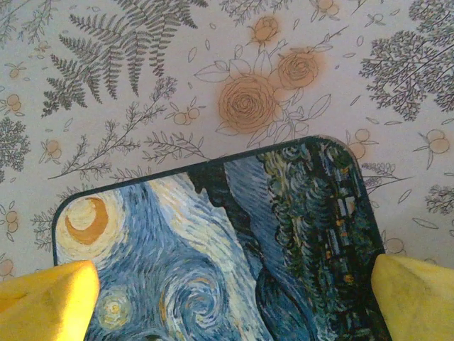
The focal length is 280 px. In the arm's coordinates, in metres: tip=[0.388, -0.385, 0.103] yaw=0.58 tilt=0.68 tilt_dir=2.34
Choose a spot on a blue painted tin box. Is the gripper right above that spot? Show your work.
Blue painted tin box: pixel (213, 234)
Where the gripper would land: (239, 267)
Gap right in the picture ≈ -0.010 m
Gap up in the picture ≈ 0.012 m
Picture right, in the arm's axes = (cos(yaw), sin(yaw)) = (cos(0.58), sin(0.58)) = (0.836, 0.548)
Picture up, in the arm's axes = (-sin(yaw), cos(yaw)) = (-0.548, 0.836)
Move = gap right × picture right + gap up × picture up = -0.010 × (0.836, 0.548) + 0.012 × (-0.548, 0.836) = (-0.015, 0.005) m
New position = tip + move = (0.388, -0.385) + (-0.015, 0.005) = (0.373, -0.380) m
Length of the move = √((-0.015)² + 0.005²) = 0.016 m
Lined up (within 0.02 m)? 0.016 < 0.02, so yes
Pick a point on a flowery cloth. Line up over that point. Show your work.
Flowery cloth: pixel (142, 71)
Where the gripper would land: (239, 267)
Gap right in the picture ≈ -0.080 m
Gap up in the picture ≈ 0.133 m
Picture right, in the arm's axes = (cos(yaw), sin(yaw)) = (cos(0.58), sin(0.58)) = (0.836, 0.548)
Picture up, in the arm's axes = (-sin(yaw), cos(yaw)) = (-0.548, 0.836)
Move = gap right × picture right + gap up × picture up = -0.080 × (0.836, 0.548) + 0.133 × (-0.548, 0.836) = (-0.140, 0.067) m
New position = tip + move = (0.388, -0.385) + (-0.140, 0.067) = (0.248, -0.318) m
Length of the move = √((-0.140)² + 0.067²) = 0.155 m
Lined up to begin with (within 0.02 m)? 0.155 ≥ 0.02, so no
